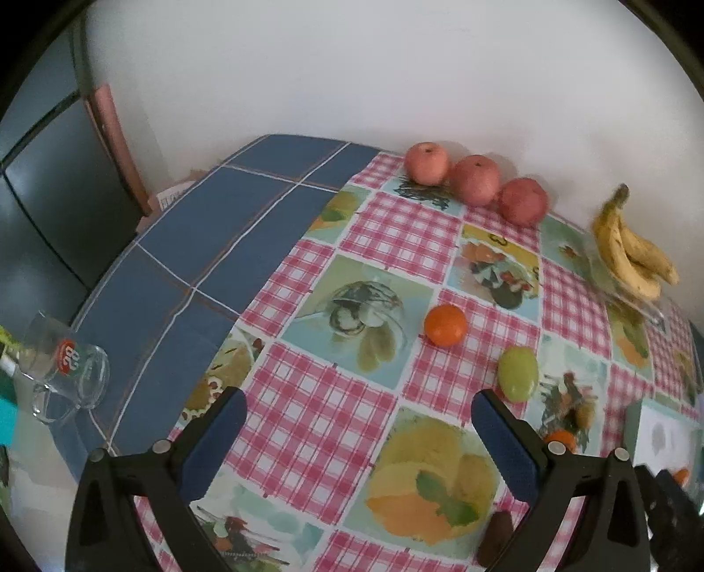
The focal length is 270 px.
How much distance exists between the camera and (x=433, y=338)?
0.23m

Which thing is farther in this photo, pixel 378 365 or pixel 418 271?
pixel 418 271

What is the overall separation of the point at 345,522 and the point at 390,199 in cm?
36.7

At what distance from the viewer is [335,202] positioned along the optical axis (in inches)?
13.34

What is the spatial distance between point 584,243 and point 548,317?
21.7cm

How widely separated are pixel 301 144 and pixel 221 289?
1.135 ft

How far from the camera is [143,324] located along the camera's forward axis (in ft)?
0.81

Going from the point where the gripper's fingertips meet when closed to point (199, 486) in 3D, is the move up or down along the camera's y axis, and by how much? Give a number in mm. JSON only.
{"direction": "down", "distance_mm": 19}

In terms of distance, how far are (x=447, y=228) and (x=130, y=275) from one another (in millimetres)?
446

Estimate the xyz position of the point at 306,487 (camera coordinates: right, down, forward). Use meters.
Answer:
(-0.039, 0.141, 0.178)

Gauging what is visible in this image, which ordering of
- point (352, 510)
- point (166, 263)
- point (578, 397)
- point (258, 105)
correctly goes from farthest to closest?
point (258, 105)
point (166, 263)
point (578, 397)
point (352, 510)

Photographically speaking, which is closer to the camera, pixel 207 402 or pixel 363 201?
pixel 207 402

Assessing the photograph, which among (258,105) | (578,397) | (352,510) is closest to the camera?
(352,510)

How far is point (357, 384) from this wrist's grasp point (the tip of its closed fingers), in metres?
0.10

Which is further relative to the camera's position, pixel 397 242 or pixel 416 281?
pixel 397 242

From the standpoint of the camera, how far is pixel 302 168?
1.297 ft

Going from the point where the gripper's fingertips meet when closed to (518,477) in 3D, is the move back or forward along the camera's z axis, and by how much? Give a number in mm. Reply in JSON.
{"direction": "back", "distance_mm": 69}

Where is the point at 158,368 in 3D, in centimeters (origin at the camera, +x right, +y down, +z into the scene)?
(-20.8, 6.2, 22.2)

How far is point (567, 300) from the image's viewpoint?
0.860 ft

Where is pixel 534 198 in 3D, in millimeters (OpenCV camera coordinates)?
(244, -151, 288)

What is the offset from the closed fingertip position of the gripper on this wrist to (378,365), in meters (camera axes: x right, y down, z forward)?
(0.019, 0.014, 0.101)

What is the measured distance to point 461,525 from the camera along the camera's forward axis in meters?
0.16

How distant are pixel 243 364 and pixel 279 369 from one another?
1.40 inches

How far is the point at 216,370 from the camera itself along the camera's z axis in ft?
0.74

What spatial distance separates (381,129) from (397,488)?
0.51 metres

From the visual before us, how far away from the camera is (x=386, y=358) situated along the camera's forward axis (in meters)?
0.23

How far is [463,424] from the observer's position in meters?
0.20
